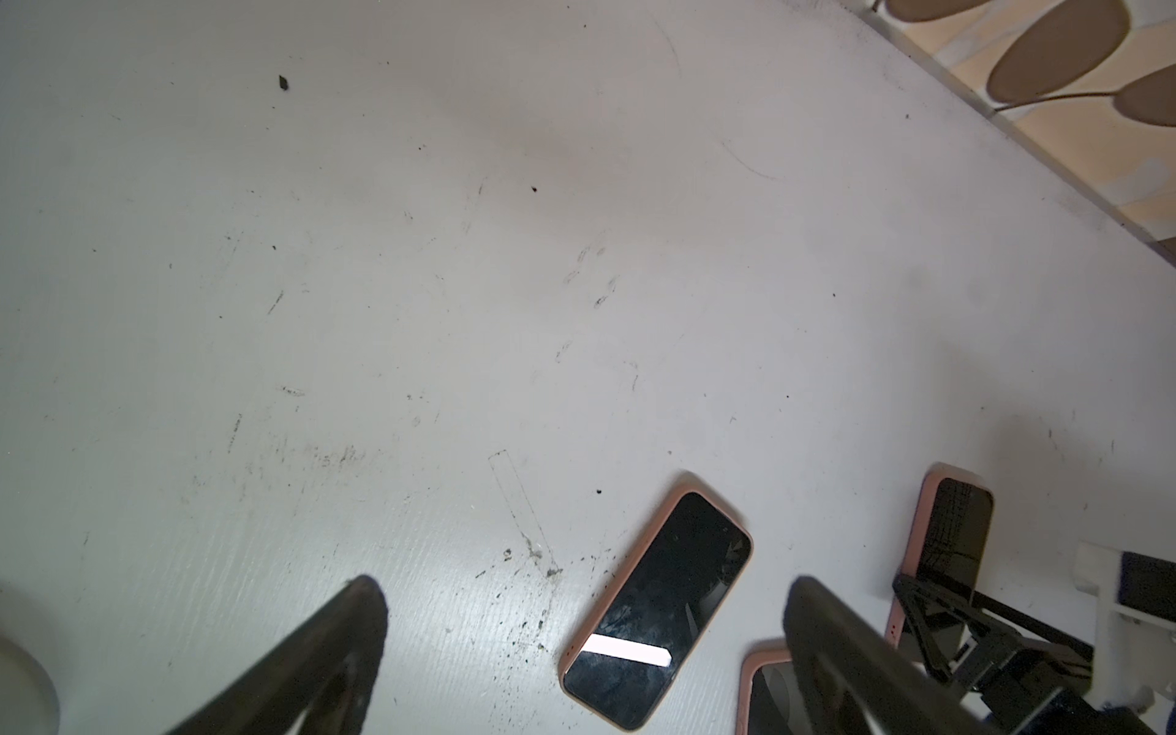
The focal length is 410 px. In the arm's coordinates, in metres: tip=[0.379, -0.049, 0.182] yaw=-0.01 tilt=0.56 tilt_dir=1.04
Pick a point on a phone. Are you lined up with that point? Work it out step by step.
Phone: at (631, 647)
Spot straight below the gripper: (500, 459)
Offset right in the picture: about 0.085 m
Offset up in the picture: about -0.120 m
Picture right, in the arm's axes = (cos(yaw), sin(yaw)) = (cos(-0.01), sin(-0.01)) = (1.000, -0.010)
Picture up, in the arm's axes = (-sin(yaw), cos(yaw)) = (0.010, 1.000)
Move = offset right * picture right + offset up * picture up = 0.085 * (1.000, -0.010) + (-0.120) * (0.010, 1.000) = (0.084, -0.121) m
Target = tip + move = (0.379, -0.049) + (0.084, -0.121) = (0.463, -0.170) m
Length of the move = sqrt(0.084^2 + (-0.121)^2) = 0.147 m
Lined up (within 0.02 m)? 0.147 >= 0.02, so no
